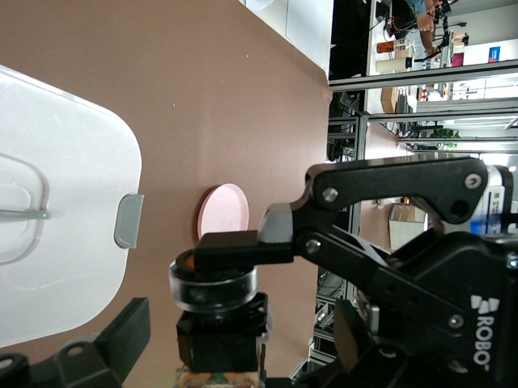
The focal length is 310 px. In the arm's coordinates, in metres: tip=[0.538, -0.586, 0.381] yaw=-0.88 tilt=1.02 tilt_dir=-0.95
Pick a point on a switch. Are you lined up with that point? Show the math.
Switch: at (216, 310)
Where the gripper would land if lowered vertically: (241, 315)
Offset right in the picture ≈ -0.019 m
Offset up in the picture ≈ 0.012 m
Picture right, in the arm's axes = (cos(yaw), sin(yaw)) = (cos(-0.88), sin(-0.88)) = (0.637, -0.771)
Picture up, in the arm's axes = (-sin(yaw), cos(yaw)) = (0.771, 0.637)
Move = offset right × picture right + offset up × picture up = -0.019 × (0.637, -0.771) + 0.012 × (0.771, 0.637) = (-0.003, 0.022) m
Target = tip + move = (0.538, -0.586) + (-0.003, 0.022) = (0.535, -0.564) m
Length of the move = √((-0.003)² + 0.022²) = 0.022 m
Lined up (within 0.02 m)? 0.022 ≥ 0.02, so no
